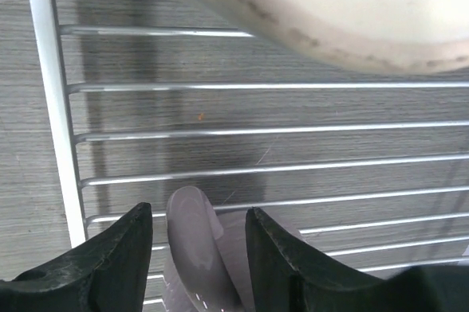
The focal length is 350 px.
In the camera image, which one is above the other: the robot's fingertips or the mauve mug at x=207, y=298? In the camera image, the robot's fingertips are above the mauve mug at x=207, y=298.
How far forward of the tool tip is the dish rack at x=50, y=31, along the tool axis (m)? To be level with the dish rack at x=50, y=31, the gripper must still advance 0.024 m.
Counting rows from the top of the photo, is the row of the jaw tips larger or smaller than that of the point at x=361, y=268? The row number is smaller for the jaw tips.
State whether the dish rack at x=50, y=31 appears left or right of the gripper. In the photo, the dish rack at x=50, y=31 is found to the left of the gripper.
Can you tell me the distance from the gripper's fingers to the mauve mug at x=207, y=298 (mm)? The mauve mug at x=207, y=298 lies roughly 37 mm from the fingertips.
